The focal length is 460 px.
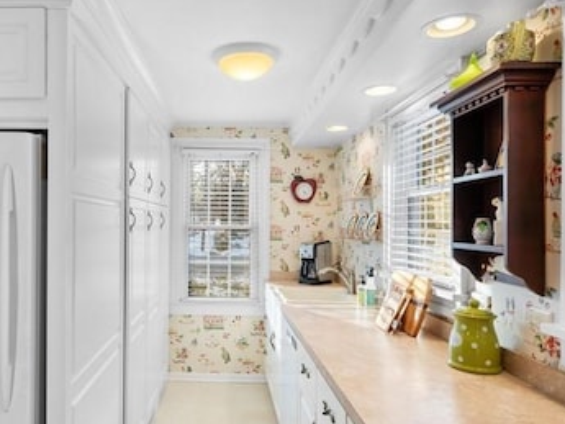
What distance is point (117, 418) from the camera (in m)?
2.16

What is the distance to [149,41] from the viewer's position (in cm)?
223

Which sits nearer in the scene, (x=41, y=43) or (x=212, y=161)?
(x=41, y=43)

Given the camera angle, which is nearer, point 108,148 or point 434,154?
point 108,148

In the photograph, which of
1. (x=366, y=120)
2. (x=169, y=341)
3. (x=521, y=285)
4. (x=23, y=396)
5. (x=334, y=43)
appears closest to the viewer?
(x=23, y=396)

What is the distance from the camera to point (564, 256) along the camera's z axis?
1.47 meters

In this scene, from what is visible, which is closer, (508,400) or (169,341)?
(508,400)

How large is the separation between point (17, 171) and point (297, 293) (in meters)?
2.31

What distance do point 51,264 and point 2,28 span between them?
2.62 feet

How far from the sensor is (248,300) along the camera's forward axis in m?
4.20

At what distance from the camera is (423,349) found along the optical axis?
2.01m

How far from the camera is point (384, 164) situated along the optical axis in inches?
124

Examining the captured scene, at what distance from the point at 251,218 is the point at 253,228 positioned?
9 centimetres

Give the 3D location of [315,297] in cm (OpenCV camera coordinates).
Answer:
(20, 59, 326)

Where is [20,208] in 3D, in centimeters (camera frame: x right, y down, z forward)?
(-85, -1, 138)

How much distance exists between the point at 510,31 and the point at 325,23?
0.76 m

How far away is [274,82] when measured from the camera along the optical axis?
9.70 ft

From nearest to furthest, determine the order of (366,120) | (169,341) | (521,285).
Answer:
(521,285) → (366,120) → (169,341)

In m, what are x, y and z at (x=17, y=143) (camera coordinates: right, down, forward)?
(-0.85, -0.22, 1.38)

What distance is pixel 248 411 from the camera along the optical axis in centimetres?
347

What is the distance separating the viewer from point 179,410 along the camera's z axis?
3.40 metres

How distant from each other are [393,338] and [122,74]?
179 centimetres

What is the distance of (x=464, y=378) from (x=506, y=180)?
664 mm
